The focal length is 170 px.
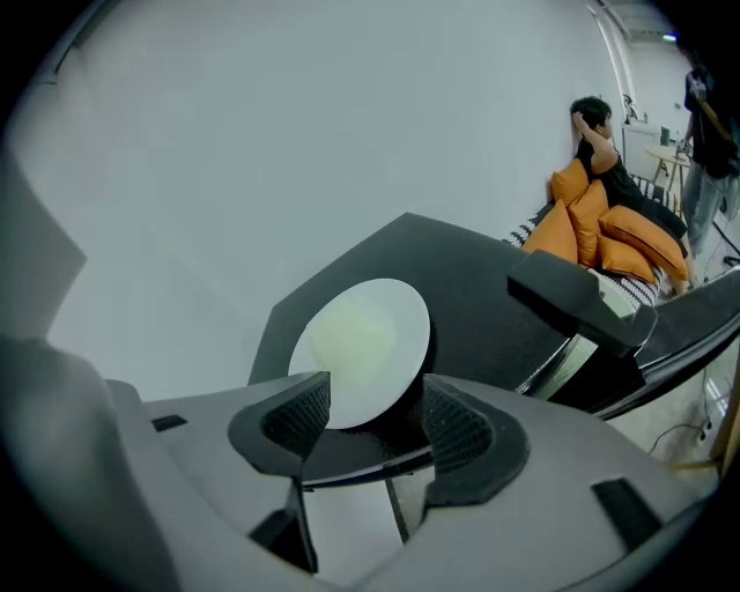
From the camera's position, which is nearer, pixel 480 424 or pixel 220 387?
pixel 480 424

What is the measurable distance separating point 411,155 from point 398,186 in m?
0.102

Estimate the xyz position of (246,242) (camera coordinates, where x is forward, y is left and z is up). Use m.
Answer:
(0.405, 0.341, 0.136)

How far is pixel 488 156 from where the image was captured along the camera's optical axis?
1.362 ft

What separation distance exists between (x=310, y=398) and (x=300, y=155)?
513mm

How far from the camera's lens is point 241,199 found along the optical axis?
0.362 meters

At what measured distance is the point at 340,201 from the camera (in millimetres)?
424

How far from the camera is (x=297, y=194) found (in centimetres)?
39.5

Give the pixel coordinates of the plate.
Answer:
[361,346]

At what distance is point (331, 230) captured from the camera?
44.6 centimetres

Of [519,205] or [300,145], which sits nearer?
[300,145]

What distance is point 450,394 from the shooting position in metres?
0.069

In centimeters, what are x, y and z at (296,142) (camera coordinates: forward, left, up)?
(34.3, 19.3, 38.0)

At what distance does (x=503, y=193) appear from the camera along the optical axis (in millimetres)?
466

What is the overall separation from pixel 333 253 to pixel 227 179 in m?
0.361

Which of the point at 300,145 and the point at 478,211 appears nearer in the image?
the point at 300,145

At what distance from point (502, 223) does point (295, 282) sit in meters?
0.702

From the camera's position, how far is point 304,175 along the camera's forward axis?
38.0cm
